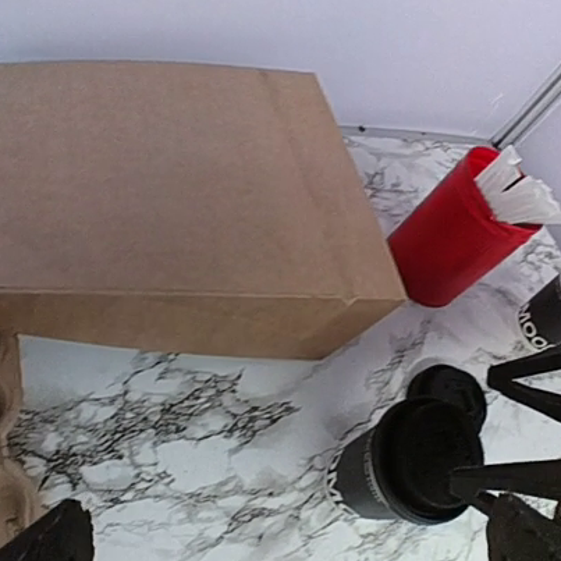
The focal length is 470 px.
### The red cup — how far ahead of the fingertips along the approach axis, in cm? Return JSON.
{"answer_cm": 34.9}

### Tell me the sideways distance I'd have to cover to line up with the red cup. Report lengths in cm. Return JSON. Positive means right.
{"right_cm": 15.8}

